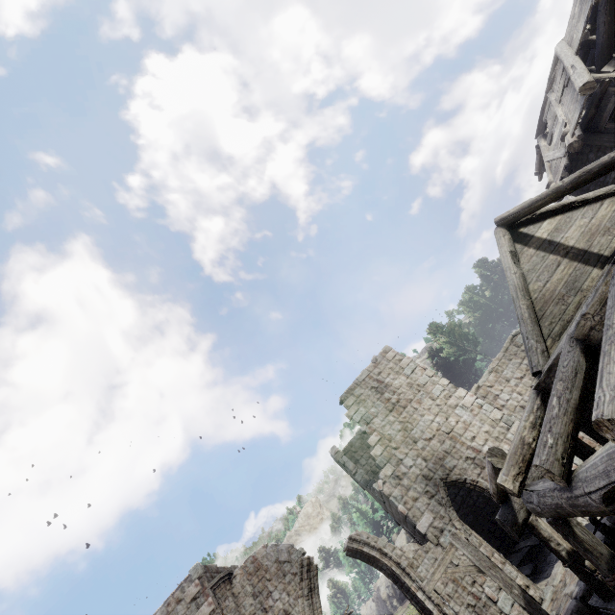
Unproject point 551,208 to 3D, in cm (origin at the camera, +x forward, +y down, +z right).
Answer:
(1005, -325, 796)

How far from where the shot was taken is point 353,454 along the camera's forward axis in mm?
19250

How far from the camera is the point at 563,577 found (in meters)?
9.73

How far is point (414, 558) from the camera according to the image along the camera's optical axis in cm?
1121

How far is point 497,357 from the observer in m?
16.3

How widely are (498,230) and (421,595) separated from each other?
12551 mm

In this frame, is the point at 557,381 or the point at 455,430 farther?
the point at 455,430

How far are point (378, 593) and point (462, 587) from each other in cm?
5613

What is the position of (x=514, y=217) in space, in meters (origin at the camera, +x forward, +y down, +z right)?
(9.80, -2.86, 6.60)

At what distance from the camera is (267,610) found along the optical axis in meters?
11.3

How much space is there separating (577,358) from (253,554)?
536 inches

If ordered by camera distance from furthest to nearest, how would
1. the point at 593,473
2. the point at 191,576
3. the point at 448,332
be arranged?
the point at 448,332 → the point at 191,576 → the point at 593,473

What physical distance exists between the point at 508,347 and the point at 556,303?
9.48 m

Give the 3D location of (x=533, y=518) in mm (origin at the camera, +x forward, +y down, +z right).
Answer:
(7426, 5094, 5465)

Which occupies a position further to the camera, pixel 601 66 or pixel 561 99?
pixel 561 99

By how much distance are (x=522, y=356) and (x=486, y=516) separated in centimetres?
834

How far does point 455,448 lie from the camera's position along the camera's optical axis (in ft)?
43.1

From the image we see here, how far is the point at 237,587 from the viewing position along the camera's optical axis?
11961 mm

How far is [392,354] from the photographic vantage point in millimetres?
16766

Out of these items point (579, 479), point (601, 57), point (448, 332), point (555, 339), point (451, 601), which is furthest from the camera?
point (448, 332)

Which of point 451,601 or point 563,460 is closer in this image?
point 563,460

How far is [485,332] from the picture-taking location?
6575 centimetres

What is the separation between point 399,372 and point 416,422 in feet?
8.73
